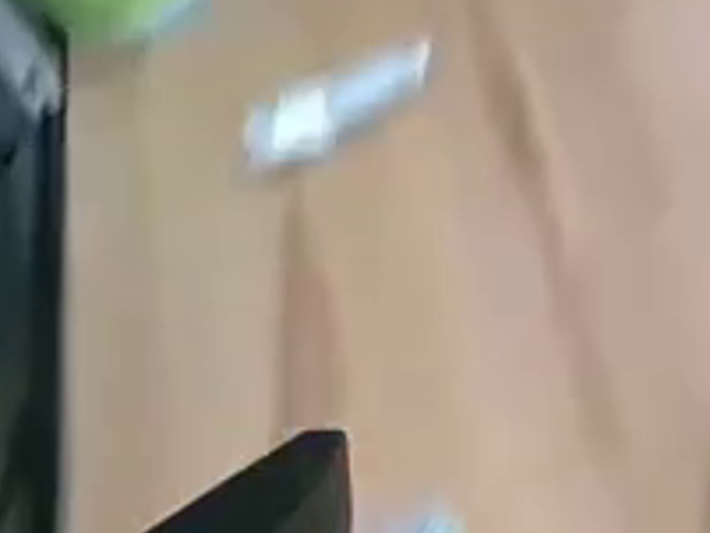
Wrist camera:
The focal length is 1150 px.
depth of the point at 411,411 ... 0.393 m.
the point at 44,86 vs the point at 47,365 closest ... The point at 47,365.
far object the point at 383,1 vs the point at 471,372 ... The point at 383,1.
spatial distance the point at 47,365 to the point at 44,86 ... 0.168 m.
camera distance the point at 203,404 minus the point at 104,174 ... -0.106 m.
